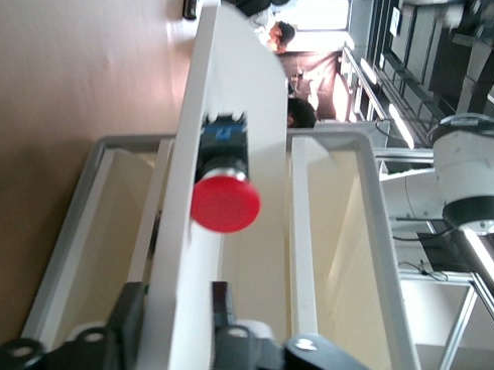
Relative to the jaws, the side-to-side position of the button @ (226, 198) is 2.2cm right.
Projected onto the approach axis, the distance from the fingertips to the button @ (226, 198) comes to 3.1cm.
